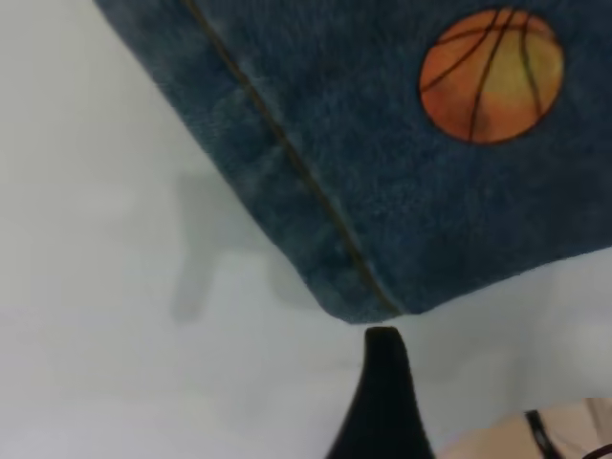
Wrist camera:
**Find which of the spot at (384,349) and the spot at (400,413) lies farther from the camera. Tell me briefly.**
Probably the spot at (384,349).

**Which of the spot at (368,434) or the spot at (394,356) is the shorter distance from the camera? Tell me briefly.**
The spot at (368,434).

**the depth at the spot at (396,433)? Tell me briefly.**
0.087 m or so.

